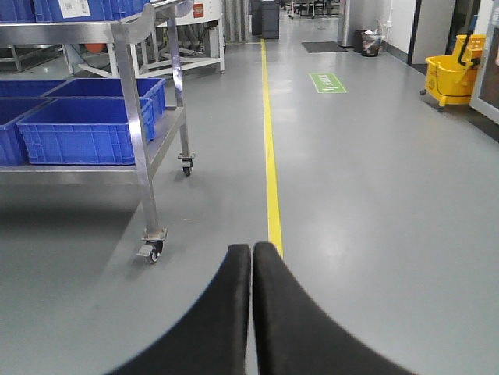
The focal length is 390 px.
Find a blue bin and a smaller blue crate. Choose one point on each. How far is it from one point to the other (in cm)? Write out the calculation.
Blue bin: pixel (59, 12), depth ≈ 135.4 cm
Smaller blue crate: pixel (72, 130), depth ≈ 140.9 cm
Difference across the image ≈ 40.6 cm
Depth difference = 140.9 - 135.4 = 5.5 cm
Straight-line distance = √(difference across the image² + depth difference²) = √(40.6² + 5.5²) = 41.0 cm
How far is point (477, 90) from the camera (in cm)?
274.8
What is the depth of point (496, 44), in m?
2.52
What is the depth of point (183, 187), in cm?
207.2
